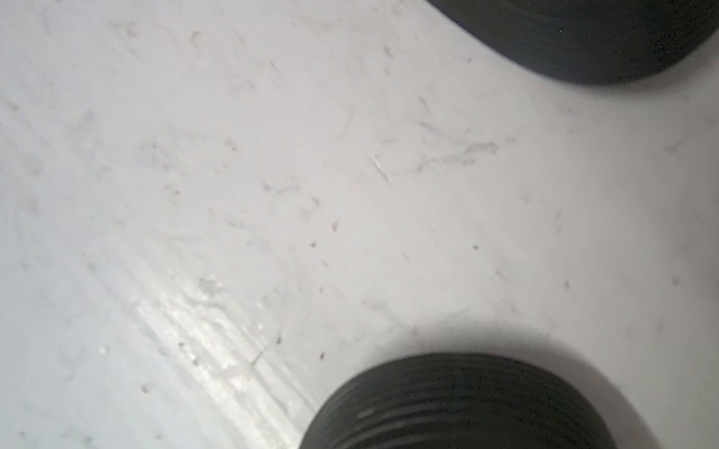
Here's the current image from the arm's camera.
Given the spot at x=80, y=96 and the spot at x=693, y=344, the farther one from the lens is the spot at x=80, y=96.
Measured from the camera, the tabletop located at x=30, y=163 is 12 centimeters away.
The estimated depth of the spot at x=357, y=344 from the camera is 10 centimeters.
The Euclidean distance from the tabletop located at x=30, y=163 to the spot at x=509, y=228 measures 10 centimeters.
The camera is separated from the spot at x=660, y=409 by 9 centimeters.
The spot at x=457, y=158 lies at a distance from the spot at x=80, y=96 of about 8 centimeters.
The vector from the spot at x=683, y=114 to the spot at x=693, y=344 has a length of 4 centimeters.
